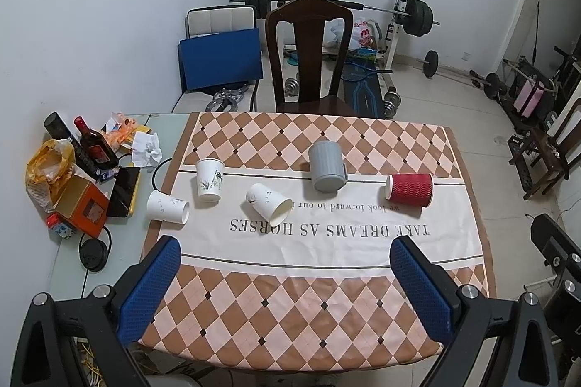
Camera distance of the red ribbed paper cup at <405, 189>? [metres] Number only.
0.528

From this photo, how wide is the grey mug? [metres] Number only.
0.078

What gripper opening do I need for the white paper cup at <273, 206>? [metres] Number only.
0.059

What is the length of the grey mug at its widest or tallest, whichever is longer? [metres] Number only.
0.121

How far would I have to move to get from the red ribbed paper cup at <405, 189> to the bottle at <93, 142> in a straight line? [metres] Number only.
0.796

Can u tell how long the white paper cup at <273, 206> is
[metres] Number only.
0.103

